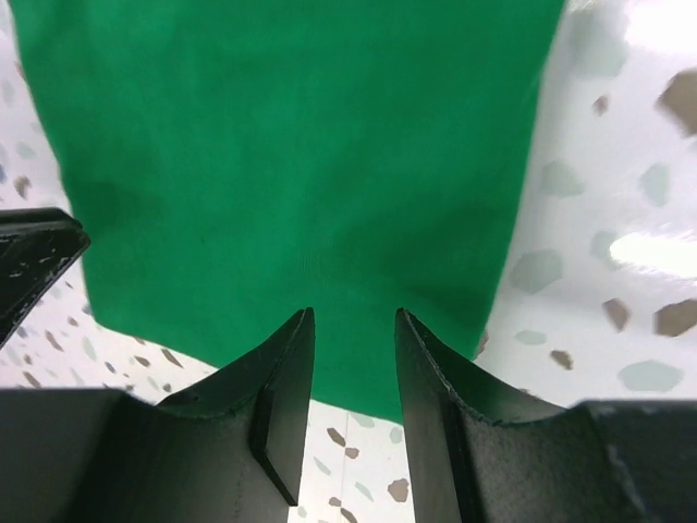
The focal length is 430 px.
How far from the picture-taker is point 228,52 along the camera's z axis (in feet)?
0.521

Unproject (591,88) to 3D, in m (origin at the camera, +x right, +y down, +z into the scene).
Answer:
(0.073, -0.056, 0.131)

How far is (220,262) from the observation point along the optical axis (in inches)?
8.19

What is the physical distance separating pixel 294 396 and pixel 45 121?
0.202 meters

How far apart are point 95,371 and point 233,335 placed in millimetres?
172

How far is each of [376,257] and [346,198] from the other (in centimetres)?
2.6

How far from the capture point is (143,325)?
25.6 centimetres

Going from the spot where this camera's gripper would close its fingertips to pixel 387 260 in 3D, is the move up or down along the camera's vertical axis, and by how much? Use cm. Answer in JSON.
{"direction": "up", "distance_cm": 2.1}

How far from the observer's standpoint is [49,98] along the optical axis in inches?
7.90

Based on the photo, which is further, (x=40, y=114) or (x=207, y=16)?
(x=40, y=114)

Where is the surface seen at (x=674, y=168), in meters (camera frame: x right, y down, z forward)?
(0.098, -0.031, 0.131)

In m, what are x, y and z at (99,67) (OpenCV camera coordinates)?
(-0.112, -0.088, 0.185)

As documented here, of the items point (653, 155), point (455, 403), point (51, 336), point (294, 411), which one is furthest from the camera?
point (51, 336)

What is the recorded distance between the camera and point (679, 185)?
133mm

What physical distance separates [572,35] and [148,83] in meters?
0.161

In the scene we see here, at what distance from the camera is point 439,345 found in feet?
0.352

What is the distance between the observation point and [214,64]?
16.3 cm

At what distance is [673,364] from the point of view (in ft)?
0.508

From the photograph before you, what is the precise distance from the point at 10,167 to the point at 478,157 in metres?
0.286

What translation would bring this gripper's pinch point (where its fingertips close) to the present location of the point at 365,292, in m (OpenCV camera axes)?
(0.005, -0.008, 0.034)

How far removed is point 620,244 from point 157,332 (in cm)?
24.1

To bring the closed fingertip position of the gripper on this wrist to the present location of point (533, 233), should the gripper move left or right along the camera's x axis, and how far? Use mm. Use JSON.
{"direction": "right", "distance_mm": 66}

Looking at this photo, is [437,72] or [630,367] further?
[630,367]

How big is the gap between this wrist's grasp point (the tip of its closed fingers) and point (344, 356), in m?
0.061

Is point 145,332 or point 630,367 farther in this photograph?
point 145,332

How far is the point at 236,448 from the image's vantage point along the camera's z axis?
0.181 feet

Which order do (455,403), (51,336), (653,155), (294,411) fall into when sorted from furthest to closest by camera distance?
1. (51,336)
2. (653,155)
3. (294,411)
4. (455,403)
